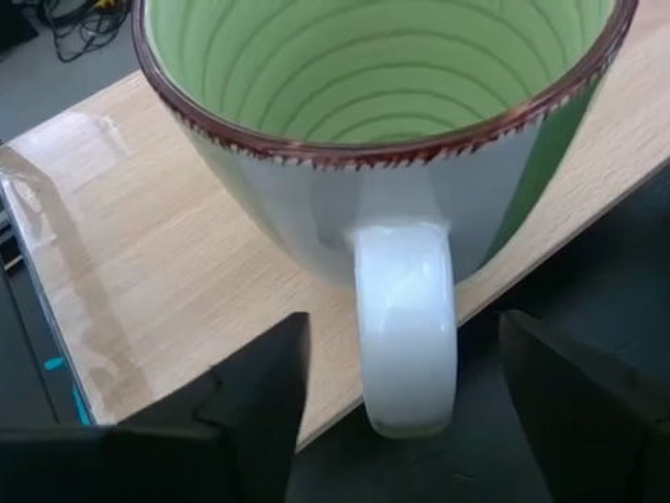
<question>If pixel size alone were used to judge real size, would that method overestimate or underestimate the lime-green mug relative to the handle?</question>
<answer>underestimate</answer>
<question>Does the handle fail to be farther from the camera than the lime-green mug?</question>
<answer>yes</answer>
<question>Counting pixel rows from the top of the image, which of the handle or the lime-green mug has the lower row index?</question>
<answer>the lime-green mug</answer>
